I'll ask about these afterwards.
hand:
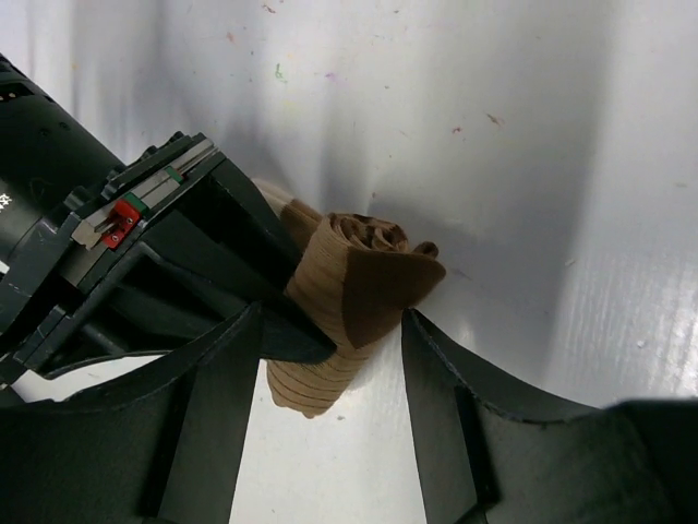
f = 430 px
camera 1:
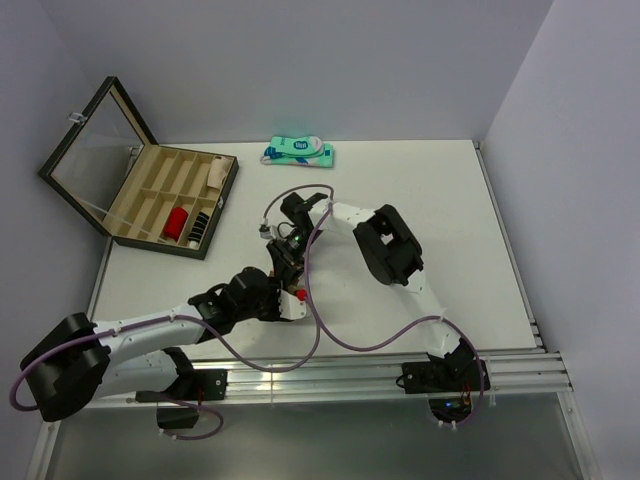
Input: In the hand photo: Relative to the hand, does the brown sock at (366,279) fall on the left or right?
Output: Hmm, right.
